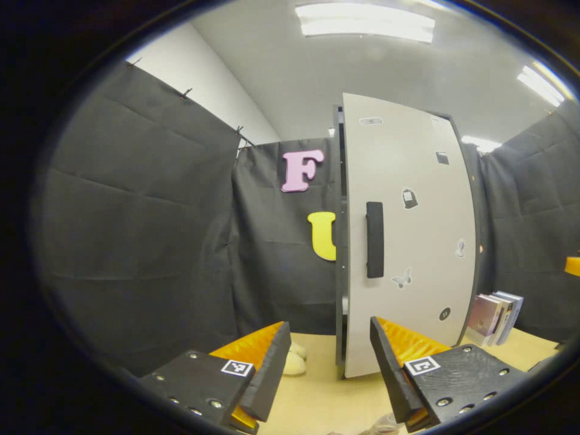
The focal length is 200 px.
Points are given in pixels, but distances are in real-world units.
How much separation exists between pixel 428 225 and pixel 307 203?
0.794 metres

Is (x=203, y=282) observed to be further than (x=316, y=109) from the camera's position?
No

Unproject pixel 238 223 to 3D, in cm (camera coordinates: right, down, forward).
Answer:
(-30.1, 3.7, 110.6)

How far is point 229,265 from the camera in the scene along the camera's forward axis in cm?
103.6

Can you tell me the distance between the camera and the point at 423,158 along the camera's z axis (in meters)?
0.352

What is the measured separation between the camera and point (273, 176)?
3.965 feet

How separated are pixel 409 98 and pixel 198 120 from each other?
210.2cm

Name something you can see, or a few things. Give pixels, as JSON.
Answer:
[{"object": "cabinet", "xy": [405, 236]}, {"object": "wooden table", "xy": [326, 399]}, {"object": "dark bar handle", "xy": [374, 240]}]

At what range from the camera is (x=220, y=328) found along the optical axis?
0.826m

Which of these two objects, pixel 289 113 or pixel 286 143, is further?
pixel 289 113

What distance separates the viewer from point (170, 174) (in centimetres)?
75.3

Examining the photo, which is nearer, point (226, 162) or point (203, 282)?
point (203, 282)

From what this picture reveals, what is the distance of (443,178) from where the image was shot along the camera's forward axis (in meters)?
0.338

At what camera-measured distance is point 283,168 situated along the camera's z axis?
121.4 cm

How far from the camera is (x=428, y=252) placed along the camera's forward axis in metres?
0.315

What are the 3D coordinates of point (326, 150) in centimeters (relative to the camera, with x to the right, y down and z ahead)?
(22.5, -50.3, 117.9)

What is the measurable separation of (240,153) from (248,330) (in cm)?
130.8

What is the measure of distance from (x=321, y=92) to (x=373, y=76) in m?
0.652
